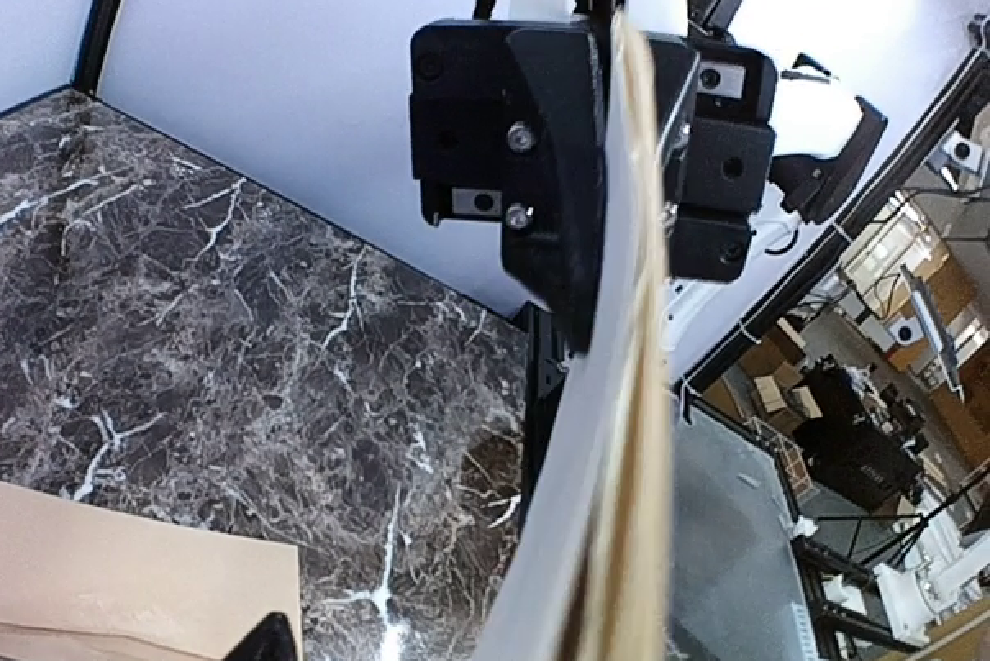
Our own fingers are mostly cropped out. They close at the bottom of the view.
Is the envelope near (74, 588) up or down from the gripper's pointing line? The gripper should go down.
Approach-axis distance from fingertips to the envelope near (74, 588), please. The envelope near (74, 588): 11.3 cm.
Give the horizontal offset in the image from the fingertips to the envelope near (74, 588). Something like 22.6 cm left.
